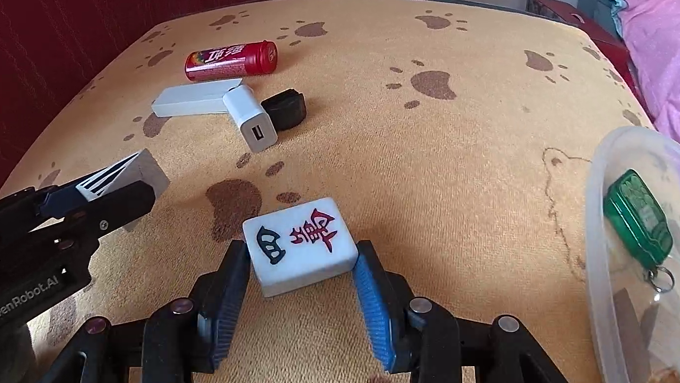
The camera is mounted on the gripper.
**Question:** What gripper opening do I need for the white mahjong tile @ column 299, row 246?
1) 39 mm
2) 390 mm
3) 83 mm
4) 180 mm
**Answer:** 1)

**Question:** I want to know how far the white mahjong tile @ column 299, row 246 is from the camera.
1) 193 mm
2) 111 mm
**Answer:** 2)

